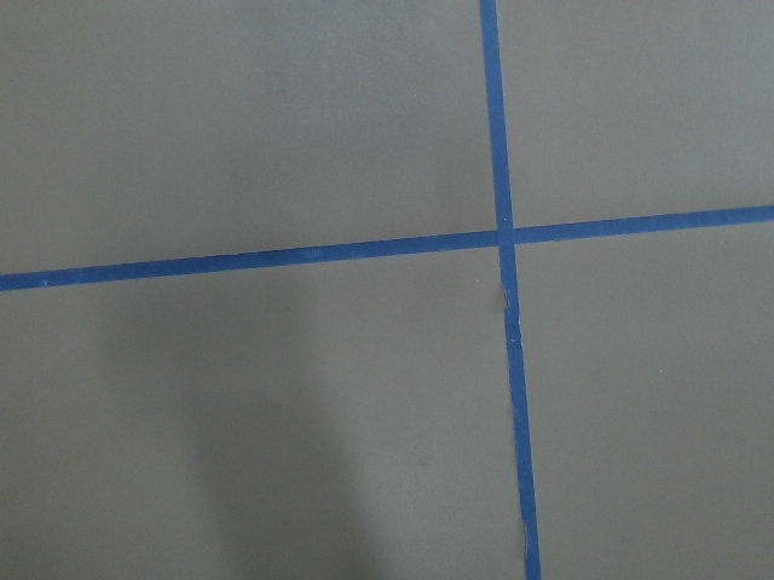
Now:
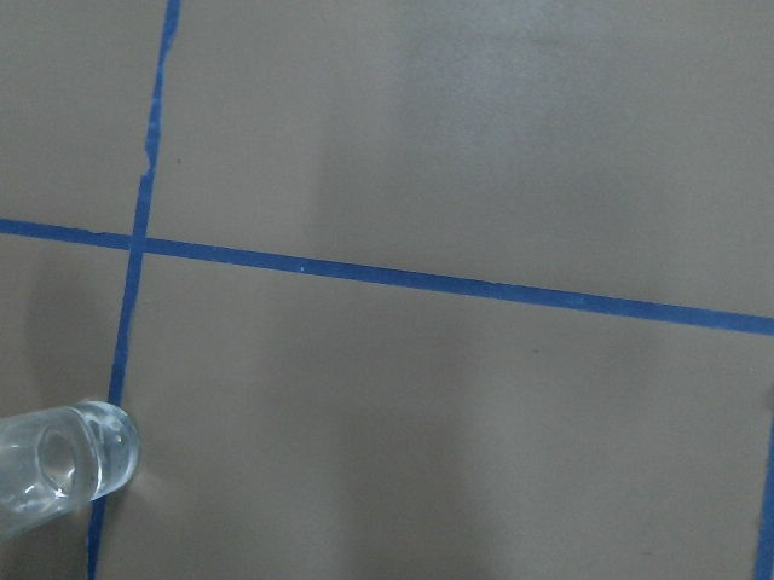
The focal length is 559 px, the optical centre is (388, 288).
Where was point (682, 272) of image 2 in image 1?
[402, 206]
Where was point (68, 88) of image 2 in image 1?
out of view
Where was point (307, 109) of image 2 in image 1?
[8, 120]
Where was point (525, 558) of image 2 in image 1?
[322, 500]
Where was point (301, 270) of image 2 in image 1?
[43, 284]
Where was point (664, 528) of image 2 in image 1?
[436, 439]
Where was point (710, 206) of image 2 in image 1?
[413, 140]
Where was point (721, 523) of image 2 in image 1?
[482, 422]
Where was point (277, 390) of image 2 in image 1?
[49, 408]
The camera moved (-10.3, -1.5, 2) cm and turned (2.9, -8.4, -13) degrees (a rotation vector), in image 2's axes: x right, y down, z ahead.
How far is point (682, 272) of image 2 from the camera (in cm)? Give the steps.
In image 1: (402, 206)
Lens distortion: small
Without the rotation = (402, 206) rotated by (-2.9, 8.4, 13) degrees = (499, 248)
Parallax in x = 499 - 682 = -183 px
Pixels from centre = 499 - 388 = 111 px
Depth = (focal length * move right - pixels from centre * move ahead) / parallax = (559 * (-10.3) - 111 * 2) / (-183) = (-5757.7 - 222) / (-183) = -5979.7 / (-183) = 32.7 cm
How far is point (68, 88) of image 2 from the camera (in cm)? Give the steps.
In image 1: out of view, so can't triangulate
Estimated depth ≈ 38.0 cm
